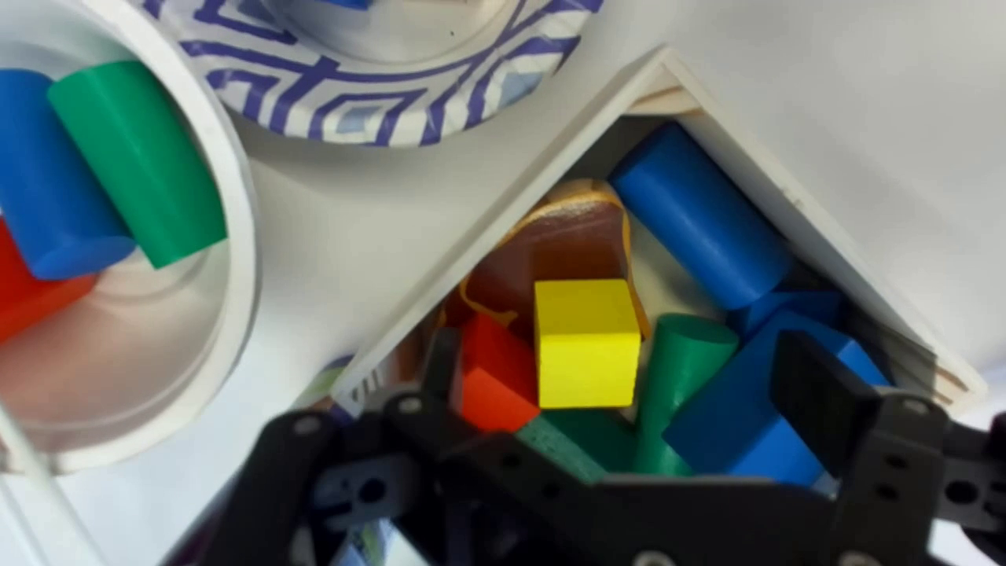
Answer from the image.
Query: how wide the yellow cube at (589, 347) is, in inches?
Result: 1.2 in.
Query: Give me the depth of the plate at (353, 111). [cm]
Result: 17.2 cm.
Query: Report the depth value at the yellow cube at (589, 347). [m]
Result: 0.170 m.
